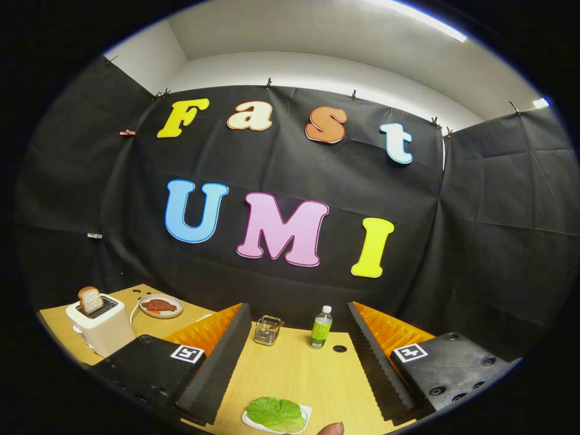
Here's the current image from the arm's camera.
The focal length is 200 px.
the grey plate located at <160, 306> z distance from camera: 23.3 inches
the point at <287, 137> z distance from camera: 32.6 inches
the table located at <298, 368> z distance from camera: 16.9 inches
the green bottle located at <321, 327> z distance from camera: 21.6 inches
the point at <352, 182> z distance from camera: 31.8 inches
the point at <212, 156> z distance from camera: 32.7 inches
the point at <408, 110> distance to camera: 33.3 inches
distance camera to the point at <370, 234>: 31.3 inches
